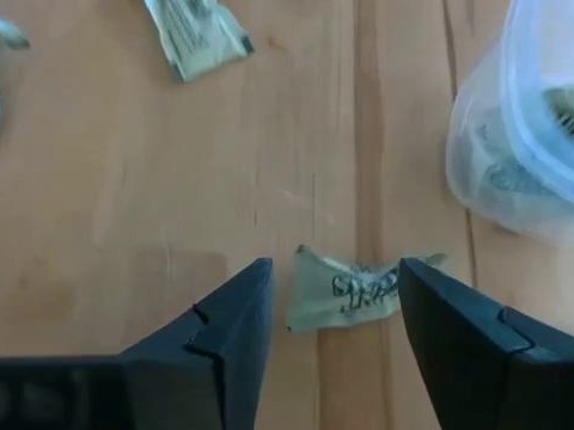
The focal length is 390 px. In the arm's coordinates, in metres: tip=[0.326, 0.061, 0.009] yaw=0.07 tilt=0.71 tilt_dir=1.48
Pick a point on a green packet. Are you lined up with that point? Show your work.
Green packet: at (343, 293)
Going straight down, the gripper lands at: (341, 284)
Offset right in the image ≈ 0.001 m
Offset up in the image ≈ -0.003 m
Image right, in the arm's axes = (cos(yaw), sin(yaw)) = (cos(0.07), sin(0.07)) = (0.998, 0.070)
Image up, in the arm's axes = (-sin(yaw), cos(yaw)) = (-0.070, 0.998)
Move = offset right × image right + offset up × image up = 0.001 × (0.998, 0.070) + (-0.003) × (-0.070, 0.998) = (0.001, -0.003) m
Goal = tip + move = (0.326, 0.061) + (0.001, -0.003) = (0.327, 0.058) m
Length of the move = √(0.001² + (-0.003)²) = 0.003 m
Lined up (within 0.02 m)? 0.003 < 0.02, so yes
